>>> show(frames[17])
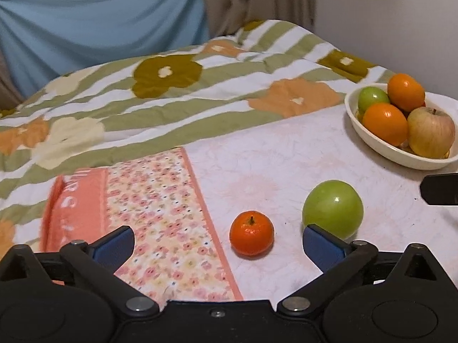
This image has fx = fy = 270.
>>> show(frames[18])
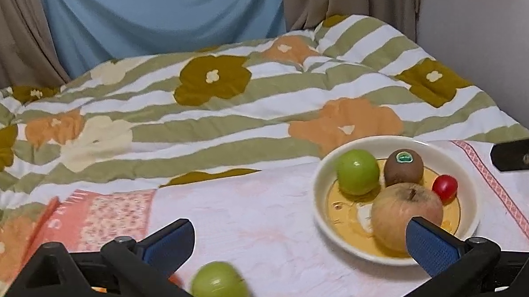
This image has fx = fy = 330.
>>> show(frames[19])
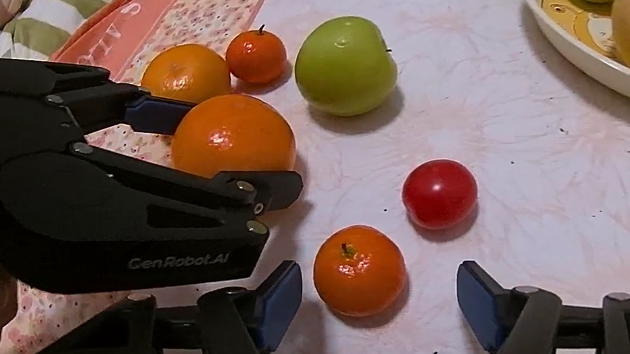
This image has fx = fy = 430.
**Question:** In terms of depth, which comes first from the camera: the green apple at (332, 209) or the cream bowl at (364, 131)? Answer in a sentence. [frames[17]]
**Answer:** The green apple is in front.

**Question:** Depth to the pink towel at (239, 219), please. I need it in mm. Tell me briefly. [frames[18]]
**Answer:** 384 mm from the camera.

